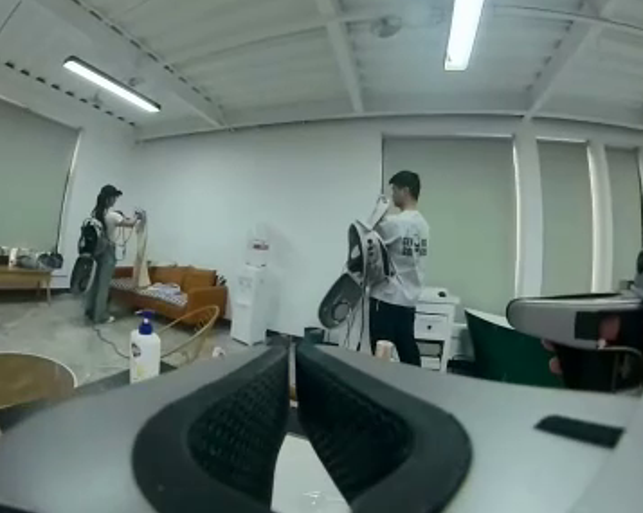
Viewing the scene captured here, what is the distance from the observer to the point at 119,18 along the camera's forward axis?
1298 millimetres

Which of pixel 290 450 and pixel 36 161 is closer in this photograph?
pixel 290 450

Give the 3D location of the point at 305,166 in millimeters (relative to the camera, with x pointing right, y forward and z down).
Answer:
(-180, 3096, -1067)

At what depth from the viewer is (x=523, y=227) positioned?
257.3 centimetres

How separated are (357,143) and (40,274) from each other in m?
4.27

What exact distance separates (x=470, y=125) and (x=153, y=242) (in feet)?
14.73

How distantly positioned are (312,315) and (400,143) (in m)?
2.20

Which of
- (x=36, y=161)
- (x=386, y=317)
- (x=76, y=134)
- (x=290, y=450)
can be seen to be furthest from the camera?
(x=76, y=134)

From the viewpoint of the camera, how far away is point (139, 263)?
2996mm

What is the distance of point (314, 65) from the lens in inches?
84.98

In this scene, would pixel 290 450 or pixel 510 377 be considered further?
pixel 510 377

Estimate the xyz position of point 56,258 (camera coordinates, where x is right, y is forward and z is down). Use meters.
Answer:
(-3.563, 2.719, 0.187)

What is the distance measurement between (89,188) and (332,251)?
370.4 cm

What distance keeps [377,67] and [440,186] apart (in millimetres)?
1415

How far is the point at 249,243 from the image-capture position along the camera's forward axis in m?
2.90

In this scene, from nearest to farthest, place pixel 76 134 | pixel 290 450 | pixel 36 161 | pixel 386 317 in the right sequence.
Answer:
pixel 290 450 → pixel 386 317 → pixel 36 161 → pixel 76 134

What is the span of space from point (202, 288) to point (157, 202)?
1769mm

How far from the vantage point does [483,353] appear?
2263mm

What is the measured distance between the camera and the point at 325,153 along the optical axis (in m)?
3.04

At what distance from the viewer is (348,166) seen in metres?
2.98

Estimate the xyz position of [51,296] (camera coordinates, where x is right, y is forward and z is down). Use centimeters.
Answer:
(-350.9, 261.4, 70.1)

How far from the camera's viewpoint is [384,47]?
1.86m
